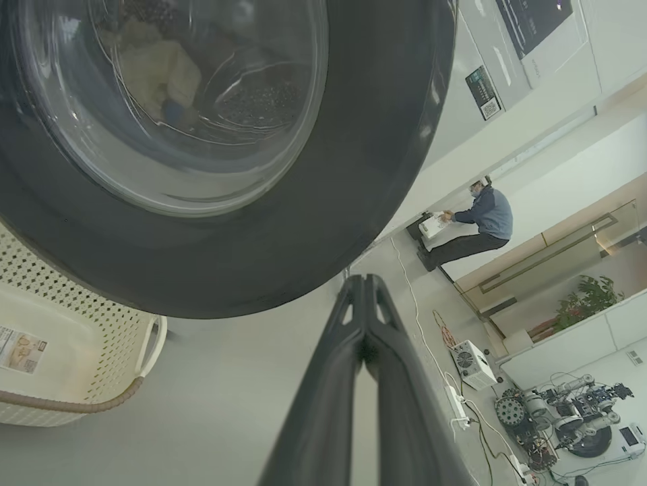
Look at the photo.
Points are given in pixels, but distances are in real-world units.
Input: Measure point [221, 439] to point [186, 381], straight line. Tell me briefly.
Output: Roughly 125 mm in a straight line.
Input: How far off is point [501, 100] from whoever took this picture? Tell me briefly.
Output: Somewhere near 373 mm.
Input: is point [186, 381] closer than 300 mm to the camera
Output: No
Input: need distance point [120, 449] to point [501, 100]
Tell me briefly.
Output: 711 mm
Input: What distance is point [125, 434] from the camera at? Tell me briefly.
Output: That's 520 mm.
Input: Which object, point [120, 449] or point [221, 439], has more distance to the camera? Tell me briefly.
Output: Point [221, 439] is the more distant one.
Input: So how far is point [240, 382] from point [125, 434]? Tell me briefly.
Output: Looks like 250 mm.
Input: How much distance separates the camera from point [316, 302]? Tell me briefly.
Output: It's about 1180 mm away.
